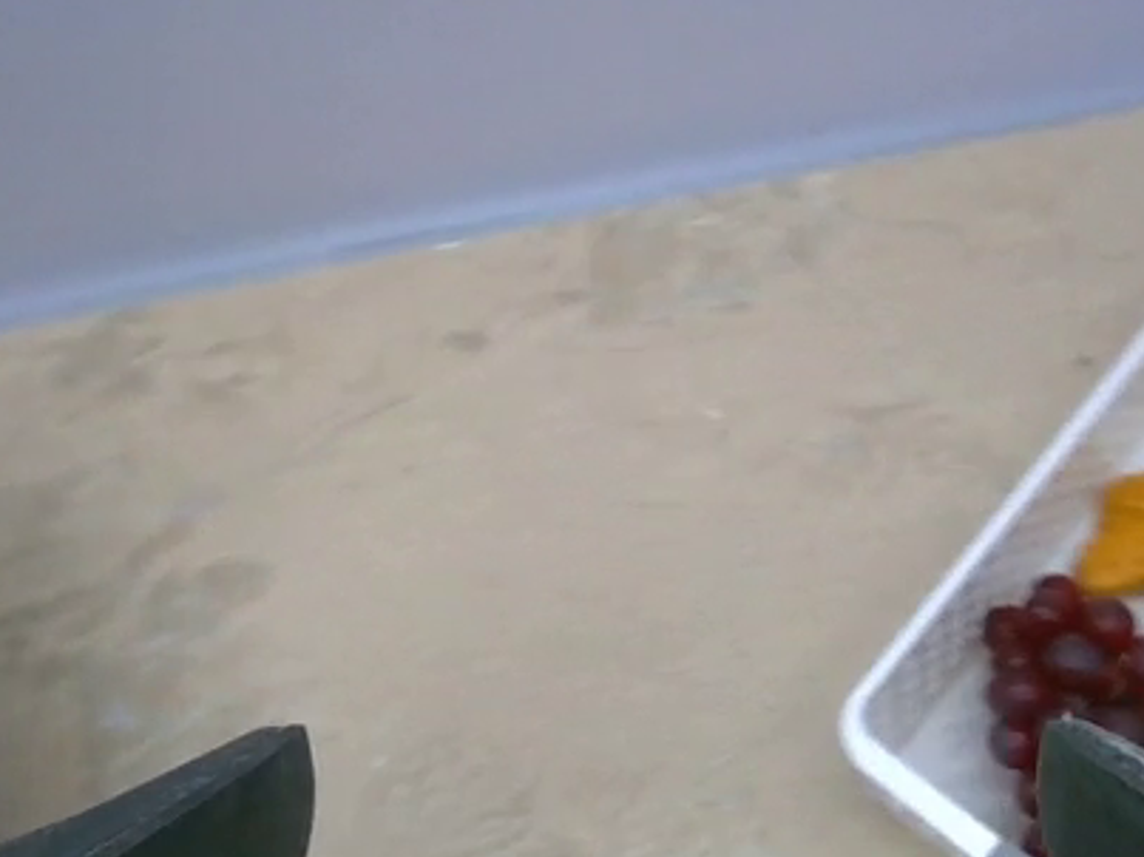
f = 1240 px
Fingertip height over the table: 34.8 cm
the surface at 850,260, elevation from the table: 0.0 cm
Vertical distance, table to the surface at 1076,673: 6.4 cm
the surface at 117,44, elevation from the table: 14.1 cm
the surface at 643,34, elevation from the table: 9.0 cm
